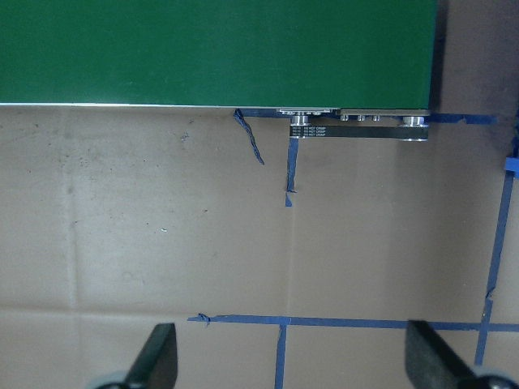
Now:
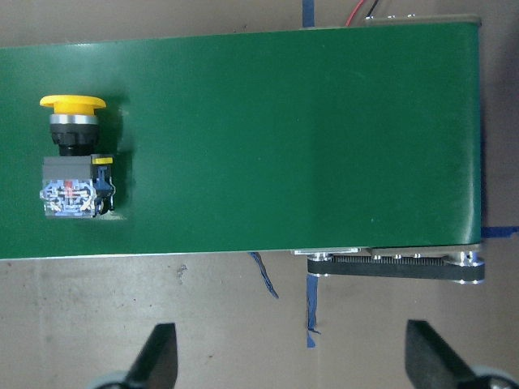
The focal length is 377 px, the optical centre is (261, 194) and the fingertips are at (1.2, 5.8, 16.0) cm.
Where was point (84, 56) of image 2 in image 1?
out of view
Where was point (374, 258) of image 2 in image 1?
[342, 119]
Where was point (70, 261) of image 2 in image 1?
[90, 123]
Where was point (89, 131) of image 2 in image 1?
out of view
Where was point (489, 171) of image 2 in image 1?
[446, 65]
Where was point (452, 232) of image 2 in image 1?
[405, 96]
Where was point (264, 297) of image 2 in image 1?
[252, 162]
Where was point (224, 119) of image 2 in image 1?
out of view
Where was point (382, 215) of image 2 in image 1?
[348, 73]
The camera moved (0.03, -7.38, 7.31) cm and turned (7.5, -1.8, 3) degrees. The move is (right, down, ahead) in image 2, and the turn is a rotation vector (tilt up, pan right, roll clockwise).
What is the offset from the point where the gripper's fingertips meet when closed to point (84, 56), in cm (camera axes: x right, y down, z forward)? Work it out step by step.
Same point in image 1: out of view, so can't triangulate
Depth by eye ~ 26.6 cm
Right of the camera = (x - centre x) * depth / focal length = (84 - 261) * 26.6 / 377 = -12.5 cm
Down from the camera = (y - centre y) * depth / focal length = (56 - 194) * 26.6 / 377 = -9.7 cm
From the fingertips = (right, down, depth) - fingertips = (-12.5, -9.7, 26.6) - (1.2, 5.8, 16.0) = (-13.7, -15.5, 10.6) cm
Between the fingers? no
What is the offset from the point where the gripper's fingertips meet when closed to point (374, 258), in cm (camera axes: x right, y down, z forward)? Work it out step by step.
Same point in image 1: (342, 119)
Lens distortion: small
Corrected for the turn = (342, 119) rotated by (-7.5, 1.8, -3) degrees = (350, 165)
Disparity in y = 165 - 258 = -93 px
Pixels from centre = 165 - 194 = -29 px
Depth = (focal length * move down - pixels from centre * move ahead) / disparity = (377 * (-7.38) - (-29) * 7.31) / (-93) = (-2782.26 - (-211.99)) / (-93) = -2570.27 / (-93) = 27.6 cm
Right of the camera = (x - centre x) * depth / focal length = (374 - 261) * 27.6 / 377 = 8.3 cm
Down from the camera = (y - centre y) * depth / focal length = (258 - 194) * 27.6 / 377 = 4.7 cm
From the fingertips = (right, down, depth) - fingertips = (8.3, 4.7, 27.6) - (1.2, 5.8, 16.0) = (7.1, -1.1, 11.6) cm
Between the fingers? no
